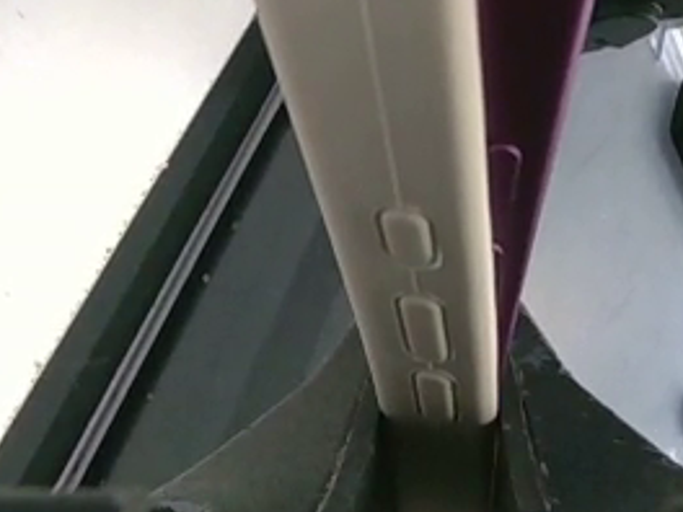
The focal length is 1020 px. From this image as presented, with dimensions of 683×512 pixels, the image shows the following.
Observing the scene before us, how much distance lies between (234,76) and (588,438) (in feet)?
1.06

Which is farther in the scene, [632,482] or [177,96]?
[177,96]

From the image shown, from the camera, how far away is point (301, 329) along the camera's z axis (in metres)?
0.41

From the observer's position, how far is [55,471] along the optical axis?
0.31 metres

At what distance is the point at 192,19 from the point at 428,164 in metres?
0.32

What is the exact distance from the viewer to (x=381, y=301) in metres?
0.09

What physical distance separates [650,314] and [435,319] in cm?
68.8

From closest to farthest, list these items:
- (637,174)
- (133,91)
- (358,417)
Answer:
(358,417) → (133,91) → (637,174)

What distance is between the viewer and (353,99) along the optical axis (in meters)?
0.07

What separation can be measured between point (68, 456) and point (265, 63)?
172mm

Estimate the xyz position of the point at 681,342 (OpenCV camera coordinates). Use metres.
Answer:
(0.272, 0.069, 0.792)

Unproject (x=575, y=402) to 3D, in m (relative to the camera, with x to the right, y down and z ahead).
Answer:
(0.023, 0.014, 0.100)

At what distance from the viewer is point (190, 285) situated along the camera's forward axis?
1.207ft

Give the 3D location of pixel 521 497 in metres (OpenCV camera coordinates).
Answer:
(0.014, 0.019, 0.078)

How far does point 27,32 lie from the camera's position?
0.32 m

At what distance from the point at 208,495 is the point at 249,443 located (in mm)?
14

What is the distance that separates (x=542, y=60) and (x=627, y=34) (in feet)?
1.33

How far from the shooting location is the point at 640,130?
0.75 metres

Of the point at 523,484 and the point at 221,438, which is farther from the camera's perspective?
the point at 221,438

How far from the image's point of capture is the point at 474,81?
6.5cm

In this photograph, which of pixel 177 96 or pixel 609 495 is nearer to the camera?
pixel 609 495

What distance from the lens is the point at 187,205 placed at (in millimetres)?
372

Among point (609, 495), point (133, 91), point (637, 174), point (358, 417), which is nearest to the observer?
point (609, 495)
